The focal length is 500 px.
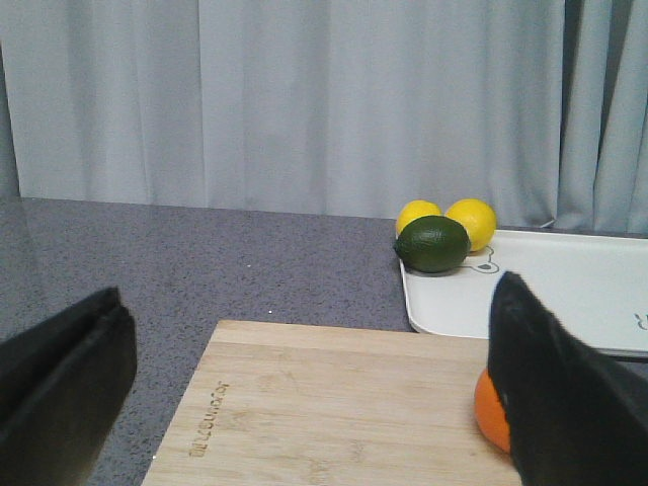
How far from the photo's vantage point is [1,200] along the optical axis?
0.768 metres

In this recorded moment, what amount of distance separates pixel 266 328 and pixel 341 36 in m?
0.413

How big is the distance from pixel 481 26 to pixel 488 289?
341mm

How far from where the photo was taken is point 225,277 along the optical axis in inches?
22.49

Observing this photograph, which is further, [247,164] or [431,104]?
[247,164]

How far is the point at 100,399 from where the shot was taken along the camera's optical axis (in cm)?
8.5

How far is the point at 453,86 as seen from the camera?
2.226ft

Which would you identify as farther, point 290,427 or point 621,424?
point 290,427

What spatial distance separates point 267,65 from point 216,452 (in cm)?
51.0

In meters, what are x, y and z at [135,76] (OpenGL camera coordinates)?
(-0.264, 0.200, -0.695)

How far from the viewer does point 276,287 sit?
0.556m

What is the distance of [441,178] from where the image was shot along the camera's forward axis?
2.400 feet

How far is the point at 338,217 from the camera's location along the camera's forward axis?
75.7 cm

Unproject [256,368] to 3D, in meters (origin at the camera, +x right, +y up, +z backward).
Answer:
(-0.055, -0.118, -0.399)

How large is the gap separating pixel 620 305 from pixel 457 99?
32.6 centimetres

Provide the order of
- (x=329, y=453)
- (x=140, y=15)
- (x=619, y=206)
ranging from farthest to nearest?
(x=619, y=206), (x=140, y=15), (x=329, y=453)

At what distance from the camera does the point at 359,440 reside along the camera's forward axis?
336mm

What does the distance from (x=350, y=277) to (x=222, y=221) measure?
9.57 inches

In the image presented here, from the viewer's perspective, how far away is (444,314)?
510mm

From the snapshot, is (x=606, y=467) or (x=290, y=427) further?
(x=290, y=427)

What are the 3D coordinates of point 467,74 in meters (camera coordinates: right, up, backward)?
(0.192, 0.197, -0.672)

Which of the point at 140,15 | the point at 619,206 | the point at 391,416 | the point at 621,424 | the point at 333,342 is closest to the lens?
the point at 621,424

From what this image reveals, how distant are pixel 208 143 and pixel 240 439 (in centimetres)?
48.5
